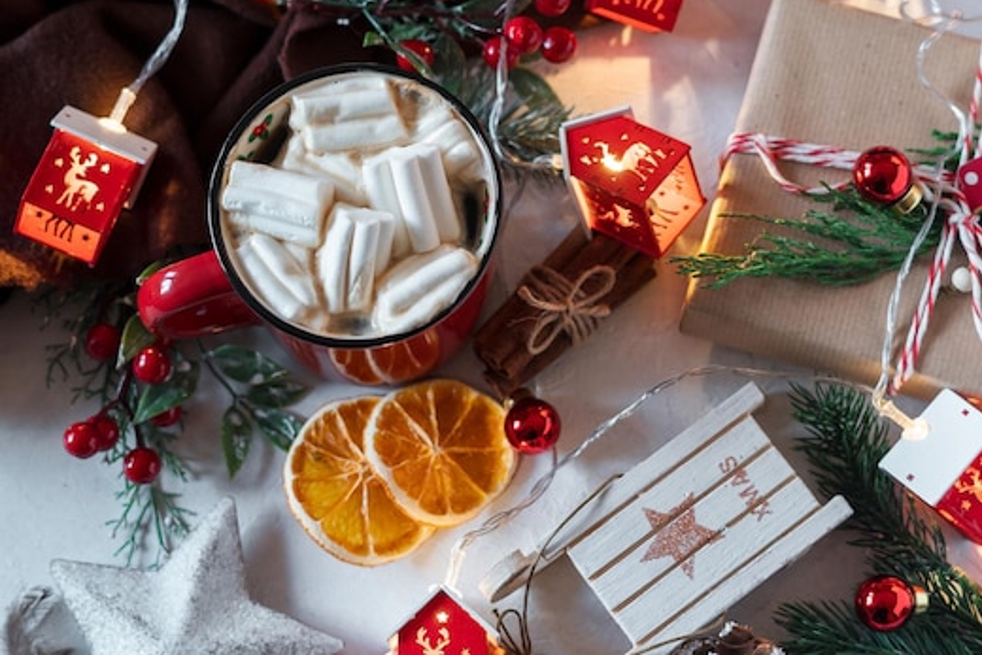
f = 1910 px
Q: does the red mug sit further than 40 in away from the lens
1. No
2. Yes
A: 1. No
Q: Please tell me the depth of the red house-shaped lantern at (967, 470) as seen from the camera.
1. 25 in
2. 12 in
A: 1. 25 in
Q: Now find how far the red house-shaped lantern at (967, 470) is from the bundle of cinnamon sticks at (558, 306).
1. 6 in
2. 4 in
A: 1. 6 in
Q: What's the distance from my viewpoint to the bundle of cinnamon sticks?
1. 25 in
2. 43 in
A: 1. 25 in
